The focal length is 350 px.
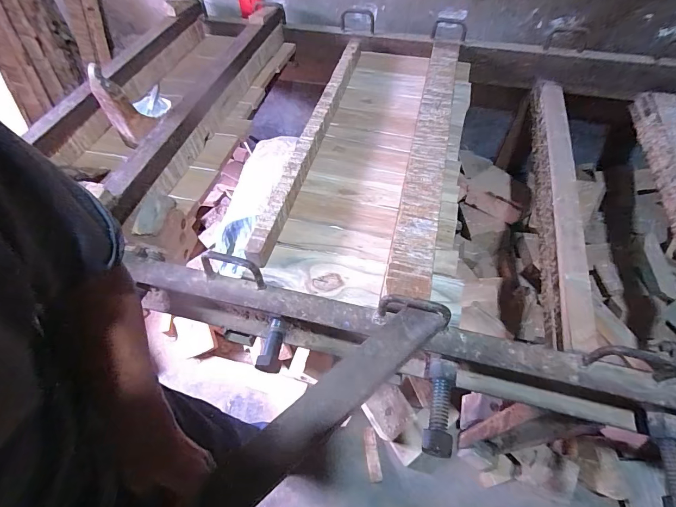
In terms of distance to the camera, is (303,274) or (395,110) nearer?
(303,274)

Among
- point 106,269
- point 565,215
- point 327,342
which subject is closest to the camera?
point 106,269

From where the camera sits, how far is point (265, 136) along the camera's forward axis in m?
1.873

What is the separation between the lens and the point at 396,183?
34.49 inches

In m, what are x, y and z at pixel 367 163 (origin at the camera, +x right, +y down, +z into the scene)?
(0.077, -0.234, 0.920)

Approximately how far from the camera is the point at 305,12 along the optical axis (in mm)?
1419

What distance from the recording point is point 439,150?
847 mm

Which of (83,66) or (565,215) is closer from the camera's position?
(565,215)

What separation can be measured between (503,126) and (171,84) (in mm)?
1277

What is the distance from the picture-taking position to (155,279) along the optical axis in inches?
25.90

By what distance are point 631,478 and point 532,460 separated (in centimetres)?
25.7

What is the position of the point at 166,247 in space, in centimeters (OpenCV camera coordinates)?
(-36.4, -1.2, 75.0)

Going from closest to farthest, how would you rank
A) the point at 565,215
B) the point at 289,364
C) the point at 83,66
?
the point at 565,215 → the point at 289,364 → the point at 83,66

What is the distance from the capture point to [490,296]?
1.273m

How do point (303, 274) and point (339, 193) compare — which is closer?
point (303, 274)

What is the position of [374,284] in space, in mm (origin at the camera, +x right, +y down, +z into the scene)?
(73, 61, 704)

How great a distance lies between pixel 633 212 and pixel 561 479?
104.3 centimetres

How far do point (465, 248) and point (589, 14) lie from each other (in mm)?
863

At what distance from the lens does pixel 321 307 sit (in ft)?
2.013

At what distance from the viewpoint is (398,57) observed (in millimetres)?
1268

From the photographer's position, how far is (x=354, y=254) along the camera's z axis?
75.0 centimetres

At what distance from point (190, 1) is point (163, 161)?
873 millimetres

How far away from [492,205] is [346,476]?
110.5 centimetres
